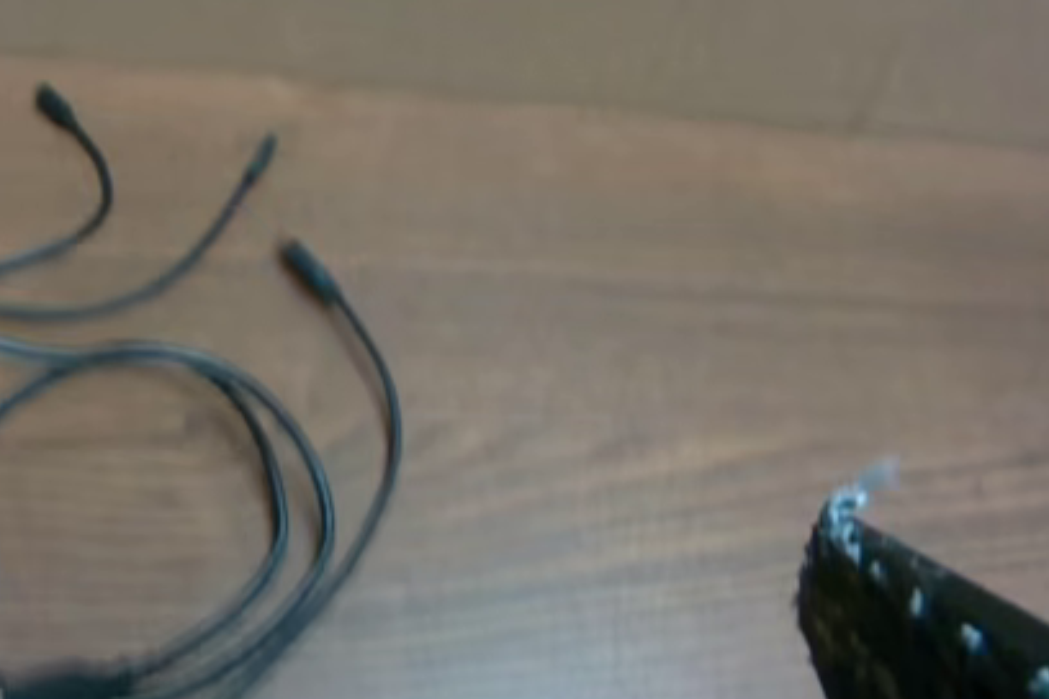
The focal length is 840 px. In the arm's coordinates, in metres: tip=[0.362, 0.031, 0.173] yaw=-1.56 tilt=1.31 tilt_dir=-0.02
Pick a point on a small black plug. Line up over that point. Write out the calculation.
Small black plug: pixel (299, 258)
Where the gripper would land: below the image
Gap right in the image ≈ -0.031 m
Gap up in the image ≈ 0.239 m
Image right, in the arm's axes = (cos(yaw), sin(yaw)) = (cos(-1.56), sin(-1.56)) = (0.011, -1.000)
Image up, in the arm's axes = (-sin(yaw), cos(yaw)) = (1.000, 0.011)
Move = gap right * image right + gap up * image up = -0.031 * (0.011, -1.000) + 0.239 * (1.000, 0.011) = (0.239, 0.034) m
Goal = tip + move = (0.362, 0.031) + (0.239, 0.034) = (0.601, 0.065) m
Length of the move = sqrt(0.239^2 + 0.034^2) = 0.241 m
Lined up before moving (within 0.02 m)? 0.241 >= 0.02, so no
